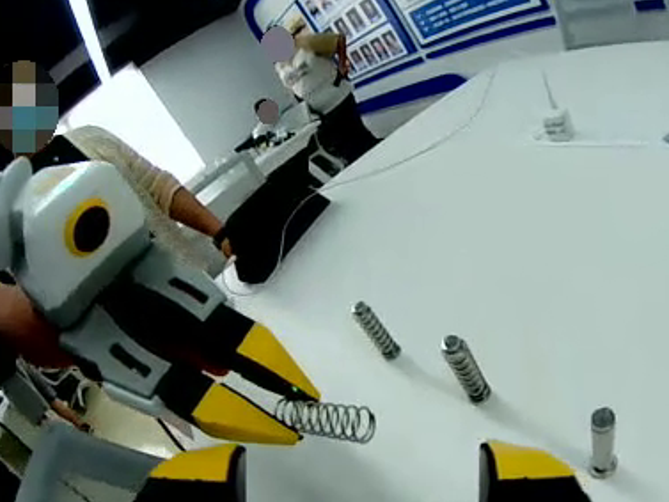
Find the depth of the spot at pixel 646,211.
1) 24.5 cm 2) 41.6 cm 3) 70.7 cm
1
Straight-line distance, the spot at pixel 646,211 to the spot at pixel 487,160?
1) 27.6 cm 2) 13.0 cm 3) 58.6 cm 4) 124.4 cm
1
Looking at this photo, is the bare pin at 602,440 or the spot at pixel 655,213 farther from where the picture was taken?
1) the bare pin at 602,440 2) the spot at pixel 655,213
2
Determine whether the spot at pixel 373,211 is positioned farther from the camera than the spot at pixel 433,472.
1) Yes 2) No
1
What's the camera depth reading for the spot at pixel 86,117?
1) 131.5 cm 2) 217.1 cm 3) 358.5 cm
3
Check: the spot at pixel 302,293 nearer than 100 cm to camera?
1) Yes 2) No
1
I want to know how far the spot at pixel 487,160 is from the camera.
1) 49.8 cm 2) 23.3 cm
1
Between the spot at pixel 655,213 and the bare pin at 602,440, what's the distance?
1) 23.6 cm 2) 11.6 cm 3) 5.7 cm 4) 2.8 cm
1
